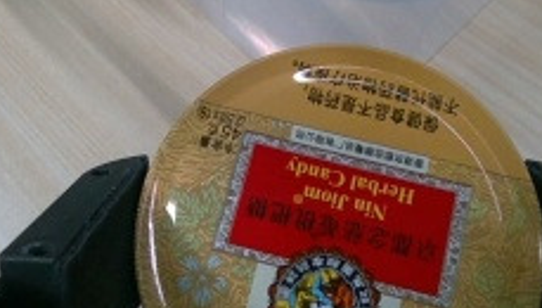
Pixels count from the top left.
From the viewpoint of this photo, the red label panel at pixel (x=332, y=221) is 7.5 cm away.
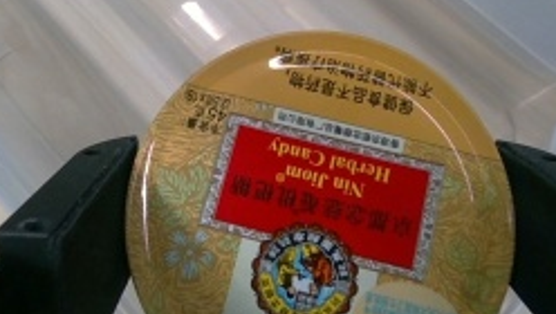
From the viewpoint of this photo, the tin at pixel (x=317, y=220) is 7.6 cm away.
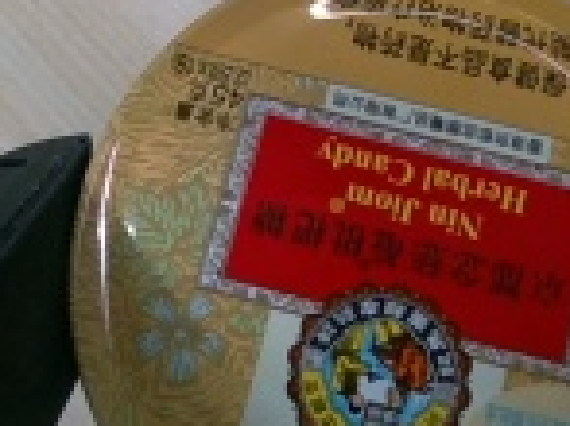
From the viewpoint of this photo, the round candy tin at pixel (x=412, y=280) is 7.5 cm away.
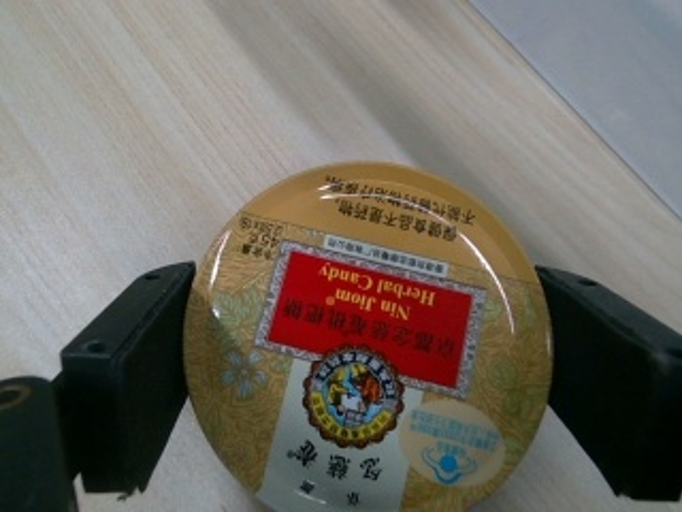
From the viewpoint of this photo, pixel (x=484, y=150) is 13.1 cm away.
